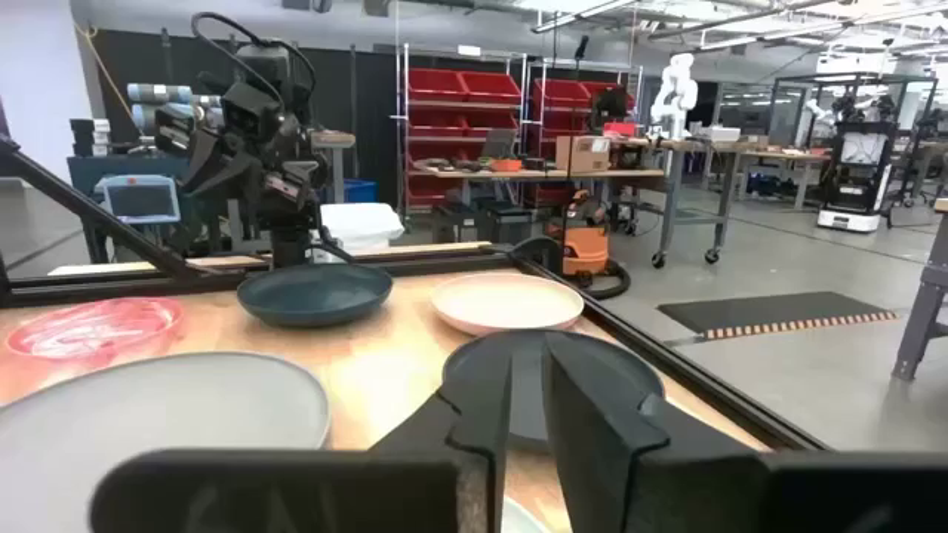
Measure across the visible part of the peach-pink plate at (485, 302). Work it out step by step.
Physical size ≈ 18.9 cm
Edge pixels: (436, 308), (579, 296)
Size in pixels = √((579 - 436)² + (308 - 296)²) = 144 px
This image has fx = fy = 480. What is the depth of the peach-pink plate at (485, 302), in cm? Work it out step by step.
Depth = focal length · physical size / size in pixels = 480 · 18.9 / 144 = 63.0 cm
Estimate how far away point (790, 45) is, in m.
5.287
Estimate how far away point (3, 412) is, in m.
0.361
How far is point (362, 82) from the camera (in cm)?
376.6
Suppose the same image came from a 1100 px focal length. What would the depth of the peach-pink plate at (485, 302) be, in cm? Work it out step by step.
Depth = focal length · physical size / size in pixels = 1100 · 18.9 / 144 = 144.4 cm
